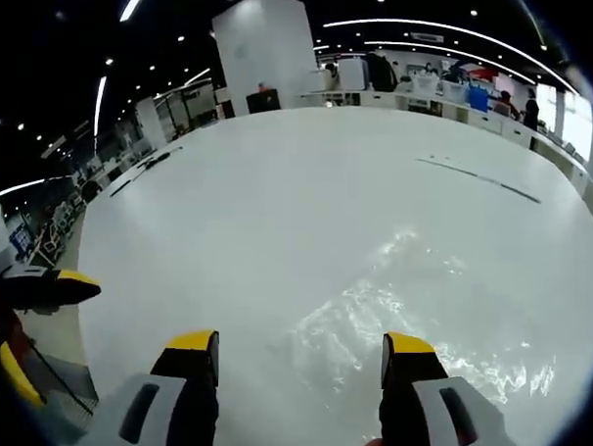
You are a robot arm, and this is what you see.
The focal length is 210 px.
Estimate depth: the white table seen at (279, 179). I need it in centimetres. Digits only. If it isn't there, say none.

33

